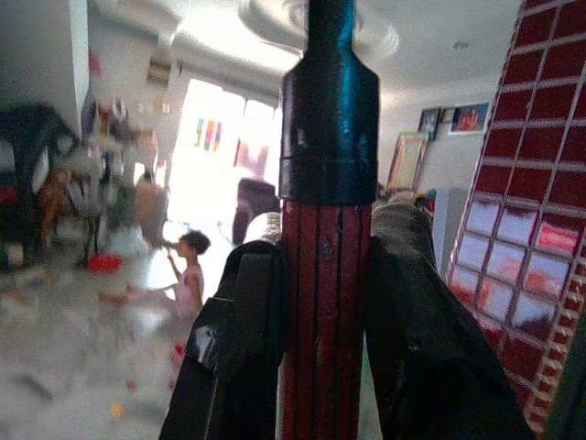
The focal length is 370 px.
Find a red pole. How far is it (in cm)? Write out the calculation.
Pixel: (330, 92)
Edge pixels: (283, 219), (369, 221)
Size in the image = √((369 − 283)² + (221 − 219)²) = 86 px
True size ≈ 1.9 cm
Distance = focal length × true size ÷ size in the image = 370 × 1.9 ÷ 86 = 8.2 cm
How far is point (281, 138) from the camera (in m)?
0.094
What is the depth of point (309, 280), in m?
0.082
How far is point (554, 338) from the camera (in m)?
0.405
